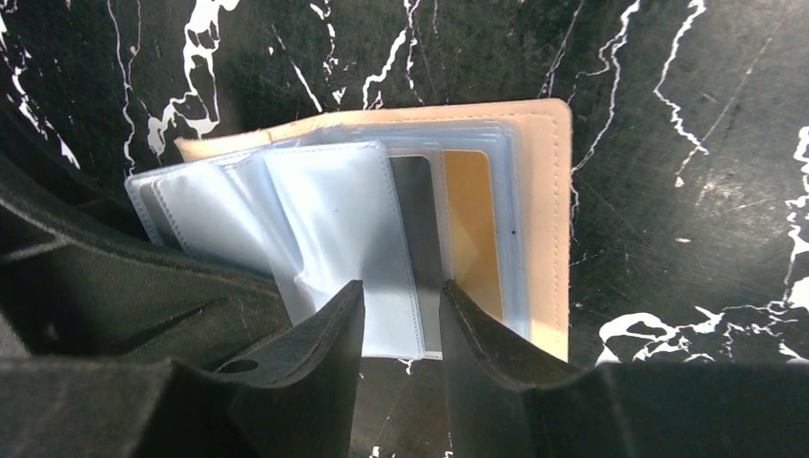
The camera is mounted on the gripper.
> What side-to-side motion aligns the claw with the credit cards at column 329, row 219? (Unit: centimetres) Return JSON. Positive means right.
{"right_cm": -2.4}
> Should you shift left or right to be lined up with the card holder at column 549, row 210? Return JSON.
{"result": "right"}
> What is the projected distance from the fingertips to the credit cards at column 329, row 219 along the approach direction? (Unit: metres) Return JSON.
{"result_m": 0.016}
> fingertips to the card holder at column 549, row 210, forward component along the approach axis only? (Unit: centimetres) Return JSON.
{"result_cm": 0.6}
